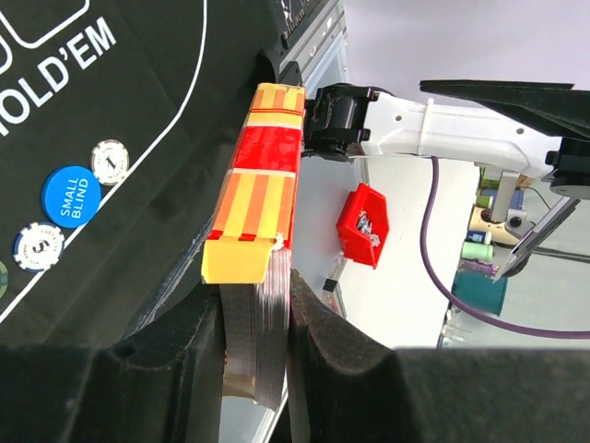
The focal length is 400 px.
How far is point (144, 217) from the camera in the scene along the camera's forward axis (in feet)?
1.26

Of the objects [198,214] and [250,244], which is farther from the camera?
[198,214]

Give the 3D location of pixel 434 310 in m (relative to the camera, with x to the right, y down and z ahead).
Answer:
(0.399, 0.256, 1.181)

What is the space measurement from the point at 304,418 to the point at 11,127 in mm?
287

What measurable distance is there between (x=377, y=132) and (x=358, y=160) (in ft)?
1.66

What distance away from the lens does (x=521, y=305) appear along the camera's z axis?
8.826 ft

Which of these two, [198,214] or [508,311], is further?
[508,311]

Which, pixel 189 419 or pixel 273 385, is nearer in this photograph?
pixel 189 419

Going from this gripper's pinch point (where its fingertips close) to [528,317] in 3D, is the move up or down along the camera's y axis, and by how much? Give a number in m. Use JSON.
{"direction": "down", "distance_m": 0.590}

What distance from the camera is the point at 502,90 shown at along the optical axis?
0.18m

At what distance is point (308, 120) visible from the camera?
0.50 meters

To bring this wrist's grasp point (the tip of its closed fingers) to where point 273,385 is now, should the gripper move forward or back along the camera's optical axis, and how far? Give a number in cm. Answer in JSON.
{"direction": "back", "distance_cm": 3.0}

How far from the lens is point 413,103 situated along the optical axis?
46.1 cm

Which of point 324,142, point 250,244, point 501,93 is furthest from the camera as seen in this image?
point 324,142

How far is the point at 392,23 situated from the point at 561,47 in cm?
25.6

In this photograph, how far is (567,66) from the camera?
25.50 inches

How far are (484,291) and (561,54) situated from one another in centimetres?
229.9

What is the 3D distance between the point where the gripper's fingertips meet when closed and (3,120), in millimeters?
227

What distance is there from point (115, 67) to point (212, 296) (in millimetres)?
293

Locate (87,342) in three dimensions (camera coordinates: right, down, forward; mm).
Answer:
(-192, 112, 349)

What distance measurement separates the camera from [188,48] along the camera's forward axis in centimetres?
39.6

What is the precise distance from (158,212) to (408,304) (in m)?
0.92

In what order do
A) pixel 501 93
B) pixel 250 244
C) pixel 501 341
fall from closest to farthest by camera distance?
pixel 250 244, pixel 501 93, pixel 501 341

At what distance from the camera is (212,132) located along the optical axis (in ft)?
1.50

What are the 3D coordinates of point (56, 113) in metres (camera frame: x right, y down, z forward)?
(-0.180, -0.082, 0.284)

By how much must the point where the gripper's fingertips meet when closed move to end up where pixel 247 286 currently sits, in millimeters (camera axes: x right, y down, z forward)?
(3, -3, -48)

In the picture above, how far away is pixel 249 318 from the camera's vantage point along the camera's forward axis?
10.7cm
